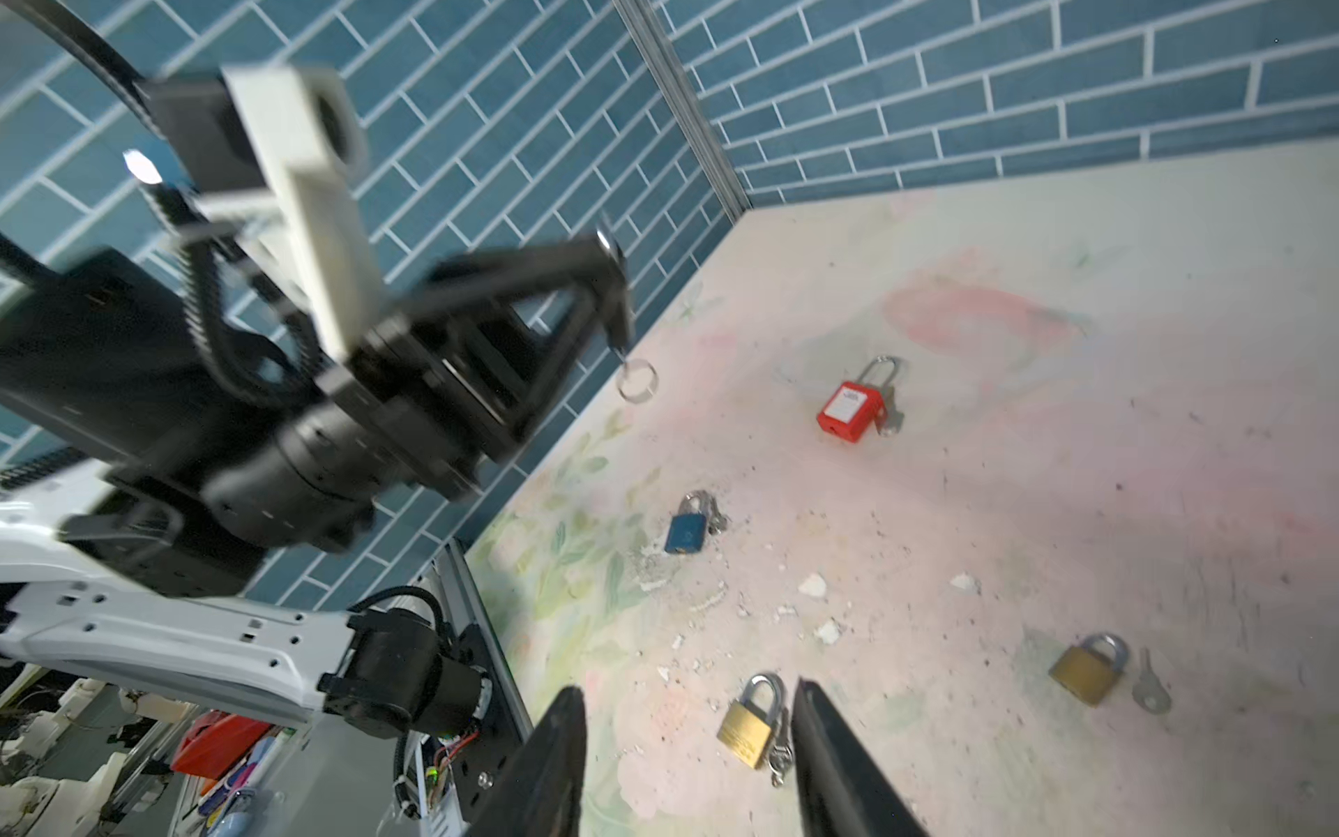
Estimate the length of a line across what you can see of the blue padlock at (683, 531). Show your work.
Actual span ≈ 6.5 cm
Endpoints: (664, 548), (715, 503)
Apparent span = √((715 - 664)² + (548 - 503)²) = 68 px
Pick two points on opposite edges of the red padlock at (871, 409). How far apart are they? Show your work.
Actual span ≈ 5.3 cm
Endpoints: (850, 381), (888, 431)
Apparent span = √((888 - 850)² + (431 - 381)²) = 63 px
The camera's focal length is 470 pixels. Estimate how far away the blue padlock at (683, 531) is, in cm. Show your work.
Distance = focal length · actual span / apparent span = 470 · 6.5 / 68 = 44.9 cm
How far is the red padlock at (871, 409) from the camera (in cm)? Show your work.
Distance = focal length · actual span / apparent span = 470 · 5.3 / 63 = 39.5 cm
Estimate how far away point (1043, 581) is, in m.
0.285
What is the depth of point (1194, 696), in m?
0.226
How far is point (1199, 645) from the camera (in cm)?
23.4
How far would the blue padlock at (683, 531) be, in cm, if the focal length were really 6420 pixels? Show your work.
Distance = focal length · actual span / apparent span = 6420 · 6.5 / 68 = 613.7 cm
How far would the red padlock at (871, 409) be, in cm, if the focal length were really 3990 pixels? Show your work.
Distance = focal length · actual span / apparent span = 3990 · 5.3 / 63 = 335.7 cm
